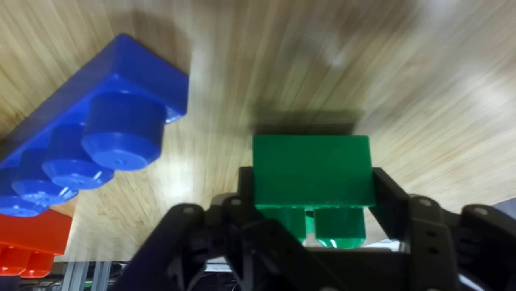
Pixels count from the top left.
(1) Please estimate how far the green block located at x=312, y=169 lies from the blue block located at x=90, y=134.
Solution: Around 3.9 inches.
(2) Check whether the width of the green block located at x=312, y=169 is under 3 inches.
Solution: Yes.
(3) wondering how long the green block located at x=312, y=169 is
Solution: Around 2.4 inches.
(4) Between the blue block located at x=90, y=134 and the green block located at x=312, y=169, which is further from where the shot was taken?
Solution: The green block.
